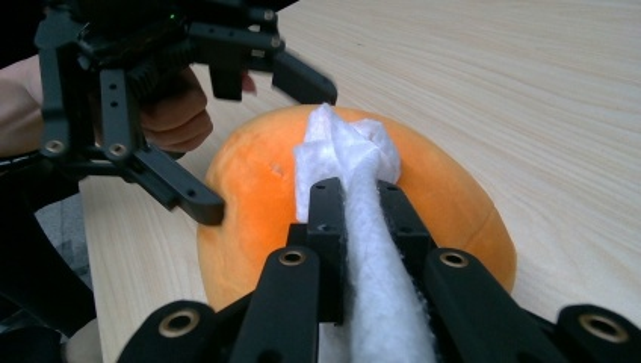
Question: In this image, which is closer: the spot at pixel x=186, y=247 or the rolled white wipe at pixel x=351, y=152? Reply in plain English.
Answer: The rolled white wipe at pixel x=351, y=152, I think.

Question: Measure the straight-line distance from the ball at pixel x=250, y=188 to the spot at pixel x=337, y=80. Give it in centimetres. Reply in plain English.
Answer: It comes to 26.0 cm.

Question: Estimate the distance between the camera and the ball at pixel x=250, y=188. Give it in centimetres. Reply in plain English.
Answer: 12.0 cm, roughly.

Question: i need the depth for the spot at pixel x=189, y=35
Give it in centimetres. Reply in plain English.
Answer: 17.1 cm or so.

